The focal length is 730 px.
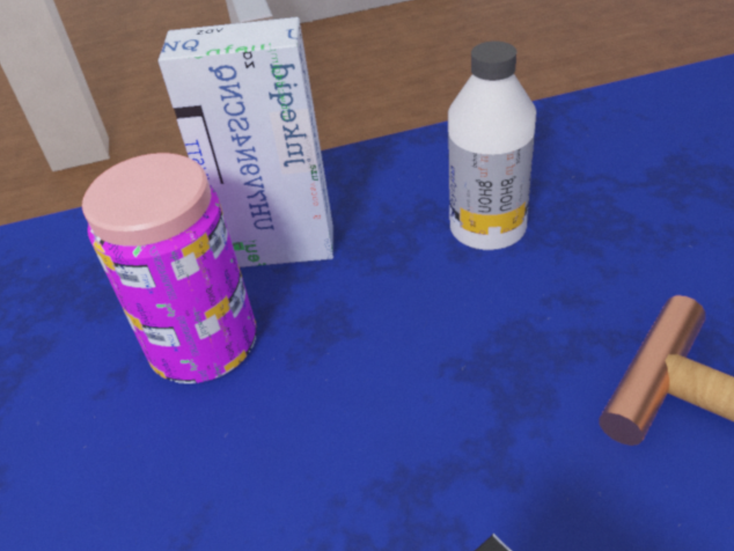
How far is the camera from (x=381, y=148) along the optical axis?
678mm

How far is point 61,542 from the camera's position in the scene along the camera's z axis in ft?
1.387

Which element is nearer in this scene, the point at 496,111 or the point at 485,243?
the point at 496,111

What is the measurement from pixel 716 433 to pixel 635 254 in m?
0.159

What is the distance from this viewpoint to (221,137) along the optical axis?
493 mm

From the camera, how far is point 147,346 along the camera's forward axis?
0.476 m

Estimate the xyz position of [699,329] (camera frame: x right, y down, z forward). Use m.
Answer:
(0.218, 0.035, 0.474)

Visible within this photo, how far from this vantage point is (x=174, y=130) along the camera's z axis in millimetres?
2440

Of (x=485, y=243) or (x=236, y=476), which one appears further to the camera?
(x=485, y=243)

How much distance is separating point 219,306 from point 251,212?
105mm

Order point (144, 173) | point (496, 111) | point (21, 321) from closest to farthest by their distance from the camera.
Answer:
1. point (144, 173)
2. point (496, 111)
3. point (21, 321)

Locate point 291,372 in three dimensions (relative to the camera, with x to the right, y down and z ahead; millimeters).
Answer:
(-52, 66, 498)

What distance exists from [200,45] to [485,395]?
0.946 ft

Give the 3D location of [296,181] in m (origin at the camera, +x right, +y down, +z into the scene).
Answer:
(-0.050, -0.068, 0.521)

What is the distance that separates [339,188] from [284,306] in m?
0.145

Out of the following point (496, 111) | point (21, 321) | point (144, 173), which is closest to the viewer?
point (144, 173)

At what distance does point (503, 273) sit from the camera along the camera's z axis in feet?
1.793

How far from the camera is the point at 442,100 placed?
7.942 feet

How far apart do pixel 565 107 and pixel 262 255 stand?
337mm

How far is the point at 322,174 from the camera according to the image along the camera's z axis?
0.548 meters

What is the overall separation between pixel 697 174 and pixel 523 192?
17.6cm

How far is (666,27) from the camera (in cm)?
263.6

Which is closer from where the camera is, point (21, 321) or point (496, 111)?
point (496, 111)
